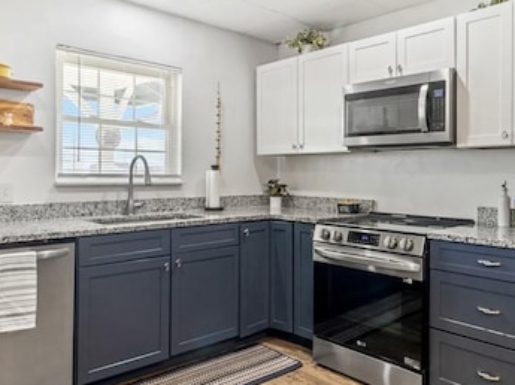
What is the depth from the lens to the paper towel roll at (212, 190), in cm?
374.6
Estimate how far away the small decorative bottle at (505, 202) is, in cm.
280.1
